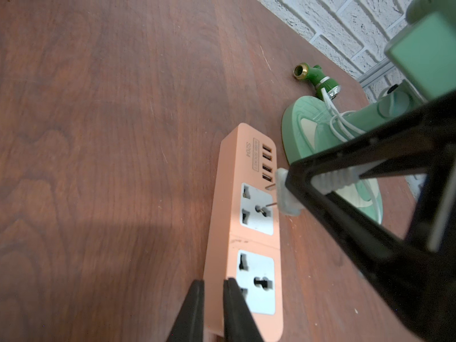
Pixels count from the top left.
(1) Estimate depth: the socket at 257,210. Measure in m.
Solution: 0.149 meters.
(2) what's the forward distance to the peach power strip at 230,189 from the fingertips along the tool axis
Measure in m.
Solution: 0.063 meters.
(3) What direction, left or right, puts the gripper in line with the peach power strip at 230,189?
Solution: Right.
(4) Estimate the left/right move needed to align the gripper with the socket at 257,210. Measure in m.
Solution: Right: 0.032 meters.
(5) How big a vertical shift, in the gripper's frame, aims the gripper at the peach power strip at 230,189 in m?
Solution: Up: 0.013 meters.
